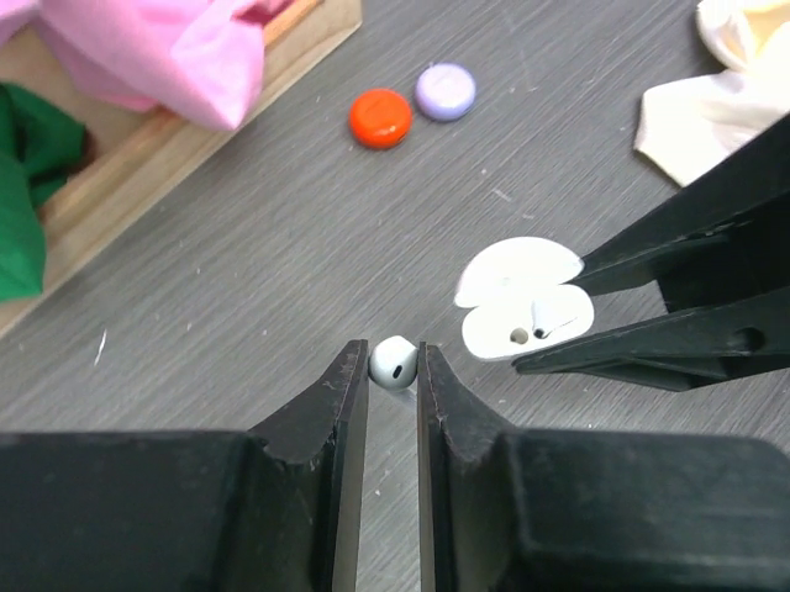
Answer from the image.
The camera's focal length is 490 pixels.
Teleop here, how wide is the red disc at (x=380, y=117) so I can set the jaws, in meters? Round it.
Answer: 0.05
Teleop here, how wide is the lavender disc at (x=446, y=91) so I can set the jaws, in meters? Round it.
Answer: 0.05
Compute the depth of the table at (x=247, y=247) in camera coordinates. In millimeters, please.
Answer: 359
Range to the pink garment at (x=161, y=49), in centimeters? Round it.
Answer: 24
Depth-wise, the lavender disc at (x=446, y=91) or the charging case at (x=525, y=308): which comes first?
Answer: charging case
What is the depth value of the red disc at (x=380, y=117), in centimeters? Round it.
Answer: 37
